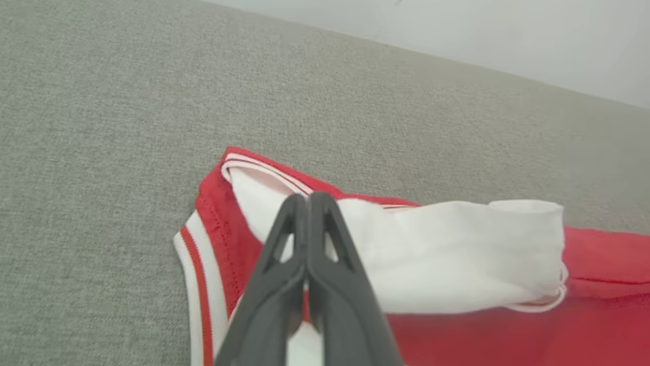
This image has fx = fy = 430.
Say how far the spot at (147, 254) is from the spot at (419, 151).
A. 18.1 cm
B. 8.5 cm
A
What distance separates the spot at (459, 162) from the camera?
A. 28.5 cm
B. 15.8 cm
A
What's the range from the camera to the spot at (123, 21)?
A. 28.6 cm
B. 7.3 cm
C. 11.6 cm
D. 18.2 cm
A
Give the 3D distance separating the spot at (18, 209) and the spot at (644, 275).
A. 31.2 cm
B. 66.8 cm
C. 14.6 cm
A
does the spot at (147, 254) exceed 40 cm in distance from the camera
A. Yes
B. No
B
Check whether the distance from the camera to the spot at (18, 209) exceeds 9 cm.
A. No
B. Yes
B
